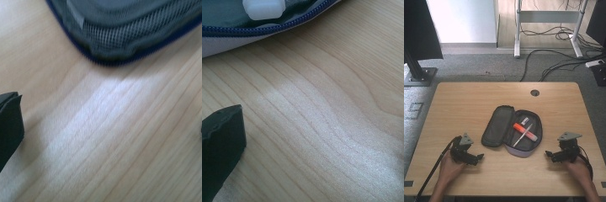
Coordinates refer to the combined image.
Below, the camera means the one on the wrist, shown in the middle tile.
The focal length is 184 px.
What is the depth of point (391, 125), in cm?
10.0
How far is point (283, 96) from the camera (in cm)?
10.8
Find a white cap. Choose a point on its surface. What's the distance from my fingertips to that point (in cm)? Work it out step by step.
Where the fingertips would meet: at (332, 111), depth ≈ 11.2 cm
White cap: at (263, 8), depth ≈ 10.7 cm
Ahead = object depth - fingertip depth = 10.7 - 11.2 = -0.5 cm
Right of the fingertips ≈ -4.1 cm
Down from the fingertips ≈ -6.1 cm
Total distance = sqrt(ahead^2 + right^2 + down^2) = sqrt((-0.5)^2 + (-4.1)^2 + (-6.1)^2) = 7.4 cm
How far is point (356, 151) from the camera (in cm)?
9.4
